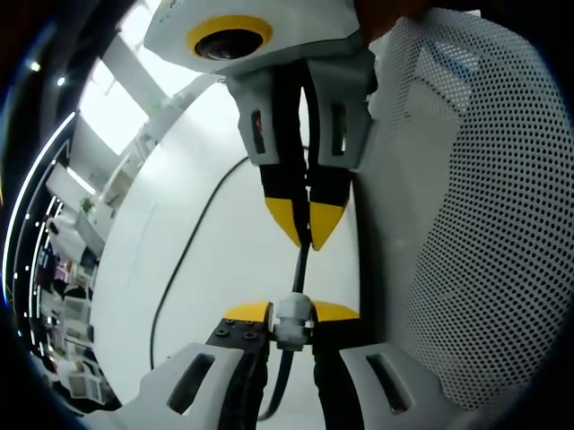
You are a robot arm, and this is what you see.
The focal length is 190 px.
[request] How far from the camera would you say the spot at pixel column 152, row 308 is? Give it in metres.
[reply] 0.283 m
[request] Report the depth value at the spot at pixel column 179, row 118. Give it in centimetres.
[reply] 121.0 cm
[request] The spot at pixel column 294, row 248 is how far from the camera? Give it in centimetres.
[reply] 23.5 cm
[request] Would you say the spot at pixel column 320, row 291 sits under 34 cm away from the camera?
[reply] yes
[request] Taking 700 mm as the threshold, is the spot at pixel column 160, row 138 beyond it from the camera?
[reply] yes
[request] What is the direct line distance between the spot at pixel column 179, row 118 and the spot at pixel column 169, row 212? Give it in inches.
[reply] 50.0 in
